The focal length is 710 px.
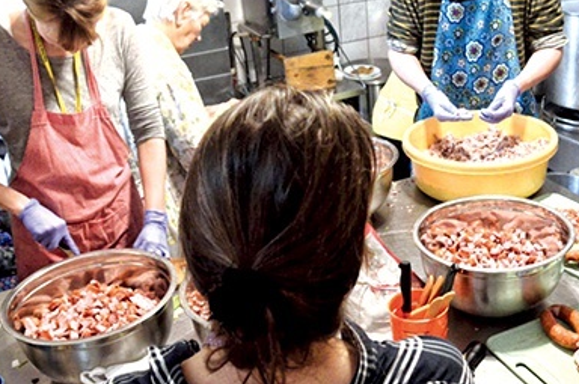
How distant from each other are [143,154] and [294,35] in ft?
7.08

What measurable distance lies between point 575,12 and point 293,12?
5.29ft

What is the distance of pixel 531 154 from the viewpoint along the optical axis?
7.18ft

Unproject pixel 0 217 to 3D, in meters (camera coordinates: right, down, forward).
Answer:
(-1.57, 0.14, 4.09)

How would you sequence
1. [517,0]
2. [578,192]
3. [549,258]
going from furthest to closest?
1. [578,192]
2. [517,0]
3. [549,258]

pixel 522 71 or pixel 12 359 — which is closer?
pixel 12 359

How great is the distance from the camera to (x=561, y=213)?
1.93m

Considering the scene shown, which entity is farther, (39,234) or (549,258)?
(39,234)

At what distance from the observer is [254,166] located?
0.86 meters

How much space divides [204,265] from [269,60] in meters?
3.74

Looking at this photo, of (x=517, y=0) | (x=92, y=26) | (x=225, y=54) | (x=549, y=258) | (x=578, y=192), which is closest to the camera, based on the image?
(x=549, y=258)

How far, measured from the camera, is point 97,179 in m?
2.28

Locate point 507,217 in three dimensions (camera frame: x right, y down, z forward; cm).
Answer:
(60, 7, 191)

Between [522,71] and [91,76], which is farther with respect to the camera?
[522,71]

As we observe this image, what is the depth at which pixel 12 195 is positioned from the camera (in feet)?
7.09

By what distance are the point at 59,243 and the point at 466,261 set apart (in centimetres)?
119

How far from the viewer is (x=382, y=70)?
4915mm

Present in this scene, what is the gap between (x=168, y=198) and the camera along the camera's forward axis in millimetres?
2589

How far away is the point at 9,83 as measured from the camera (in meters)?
2.12

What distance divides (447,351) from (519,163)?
1.19 metres

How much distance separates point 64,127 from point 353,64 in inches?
121

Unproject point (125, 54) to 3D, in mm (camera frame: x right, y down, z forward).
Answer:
(-511, -433, 2307)

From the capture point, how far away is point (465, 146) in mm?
2353
